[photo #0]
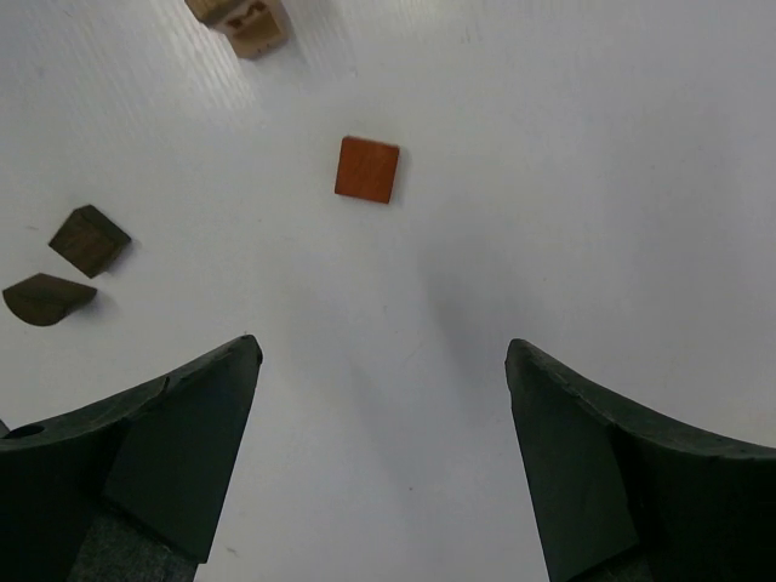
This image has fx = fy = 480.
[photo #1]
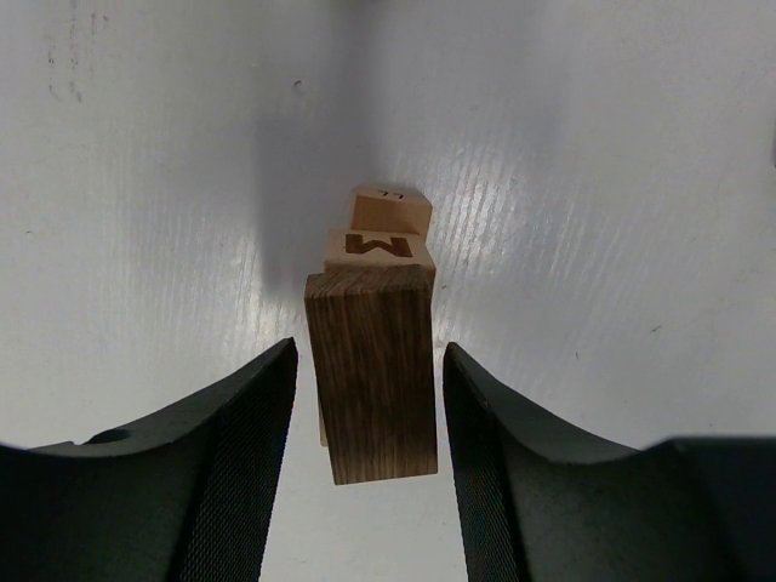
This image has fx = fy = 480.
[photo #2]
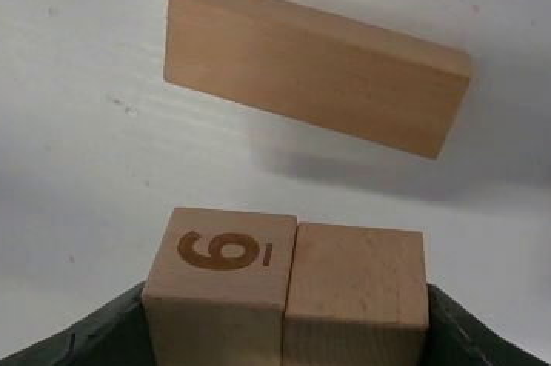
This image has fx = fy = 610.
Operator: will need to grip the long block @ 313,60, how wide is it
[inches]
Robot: around 1.1 in
